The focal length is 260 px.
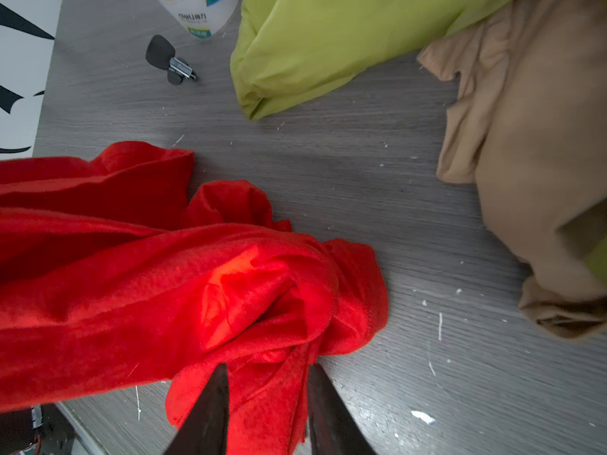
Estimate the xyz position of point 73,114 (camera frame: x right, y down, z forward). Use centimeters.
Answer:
(-40.9, -18.9, 40.4)

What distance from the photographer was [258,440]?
0.14 meters

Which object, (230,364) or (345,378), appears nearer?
(230,364)

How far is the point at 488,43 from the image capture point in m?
0.18

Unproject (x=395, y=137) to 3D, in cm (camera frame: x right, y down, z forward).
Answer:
(6.7, -6.4, 20.3)

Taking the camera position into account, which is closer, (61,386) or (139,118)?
(61,386)

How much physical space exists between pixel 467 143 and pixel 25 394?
286mm

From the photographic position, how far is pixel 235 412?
6.6 cm

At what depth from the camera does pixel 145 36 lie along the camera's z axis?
0.34 m

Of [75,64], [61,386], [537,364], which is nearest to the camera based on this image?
[61,386]

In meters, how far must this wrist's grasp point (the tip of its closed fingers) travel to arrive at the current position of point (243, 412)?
0.07

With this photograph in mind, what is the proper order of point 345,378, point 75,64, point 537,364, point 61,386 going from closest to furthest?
1. point 61,386
2. point 537,364
3. point 345,378
4. point 75,64

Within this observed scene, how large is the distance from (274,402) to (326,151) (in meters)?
0.18

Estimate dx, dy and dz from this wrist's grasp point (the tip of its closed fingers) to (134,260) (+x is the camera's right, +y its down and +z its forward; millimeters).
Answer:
(-81, -34, 37)

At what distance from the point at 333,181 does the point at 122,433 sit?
366 millimetres

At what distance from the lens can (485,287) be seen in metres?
0.17

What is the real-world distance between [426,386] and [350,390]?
5.1cm

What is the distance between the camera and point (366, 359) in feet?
0.64

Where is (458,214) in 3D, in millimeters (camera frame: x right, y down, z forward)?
(100, -8, 184)

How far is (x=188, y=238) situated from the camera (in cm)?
14.0

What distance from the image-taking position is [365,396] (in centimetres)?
19.1

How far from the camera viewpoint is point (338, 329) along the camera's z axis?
0.574ft

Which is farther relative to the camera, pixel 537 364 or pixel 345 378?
pixel 345 378

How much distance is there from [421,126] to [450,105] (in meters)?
0.02

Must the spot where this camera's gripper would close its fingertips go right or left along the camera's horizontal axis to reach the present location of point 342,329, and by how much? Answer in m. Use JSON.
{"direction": "right", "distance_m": 0.038}

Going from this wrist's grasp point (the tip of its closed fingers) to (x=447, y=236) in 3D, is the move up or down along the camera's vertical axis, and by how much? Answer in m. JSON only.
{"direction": "up", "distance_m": 0.045}

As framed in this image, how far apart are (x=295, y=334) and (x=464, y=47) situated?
20.2 centimetres
